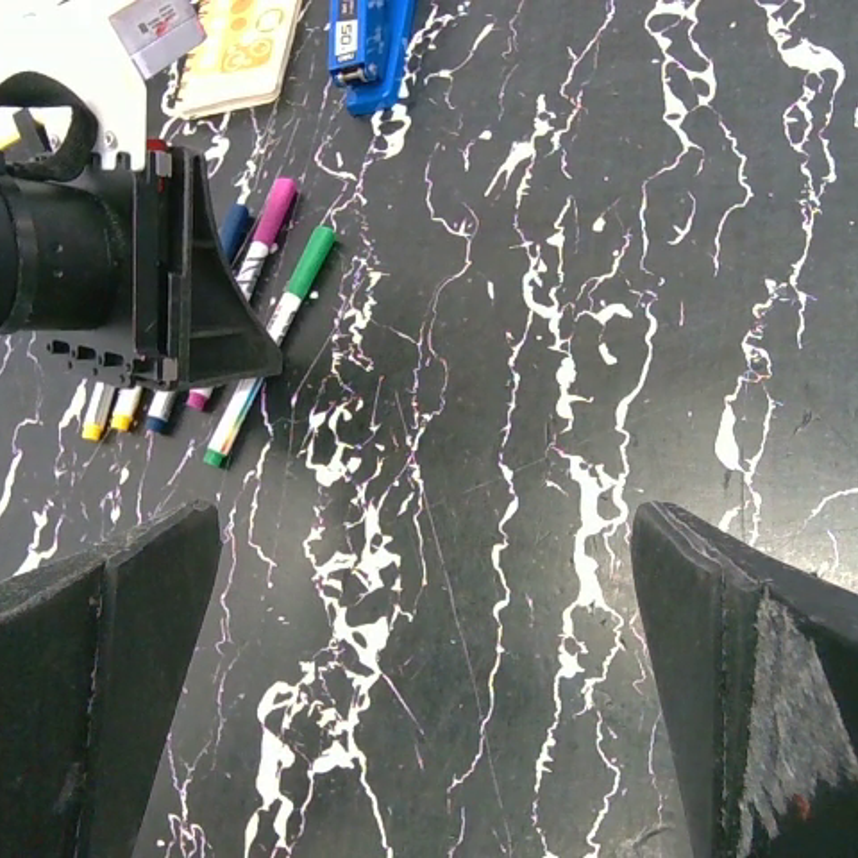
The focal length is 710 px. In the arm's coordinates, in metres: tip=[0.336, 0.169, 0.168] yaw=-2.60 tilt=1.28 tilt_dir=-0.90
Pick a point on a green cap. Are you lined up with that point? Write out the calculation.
Green cap: pixel (320, 242)
Going straight down, the gripper lands at: (581, 606)
Offset right in the image ≈ -0.125 m
Offset up in the image ≈ 0.198 m
Image right, in the arm's axes = (cos(yaw), sin(yaw)) = (cos(-2.60), sin(-2.60)) = (-0.857, -0.516)
Image up, in the arm's axes = (-sin(yaw), cos(yaw)) = (0.516, -0.857)
Move = offset right · image right + offset up · image up = -0.125 · (-0.857, -0.516) + 0.198 · (0.516, -0.857) = (0.209, -0.105) m
Goal = tip + move = (0.336, 0.169) + (0.209, -0.105) = (0.545, 0.064) m
Length of the move = √(0.209² + (-0.105)²) = 0.234 m
Lined up (within 0.02 m)? 0.234 ≥ 0.02, so no
